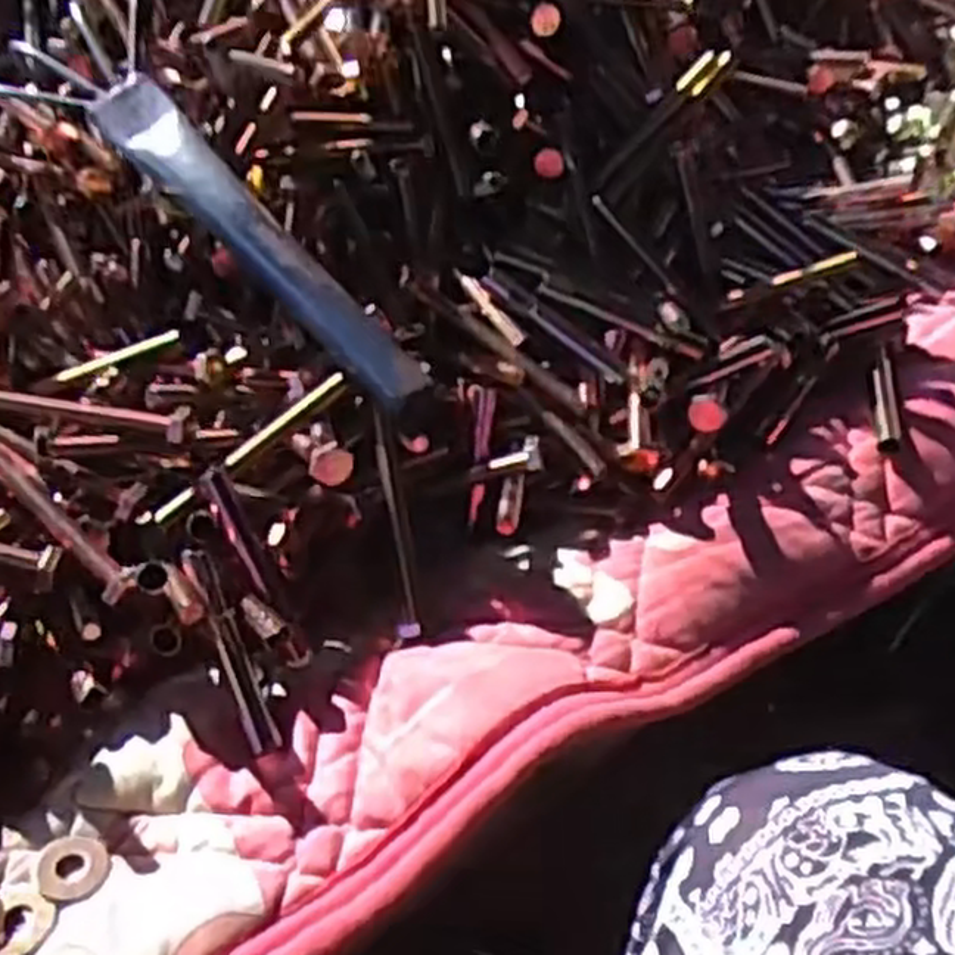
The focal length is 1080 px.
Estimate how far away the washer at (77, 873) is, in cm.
37.7
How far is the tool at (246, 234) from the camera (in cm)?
48.7
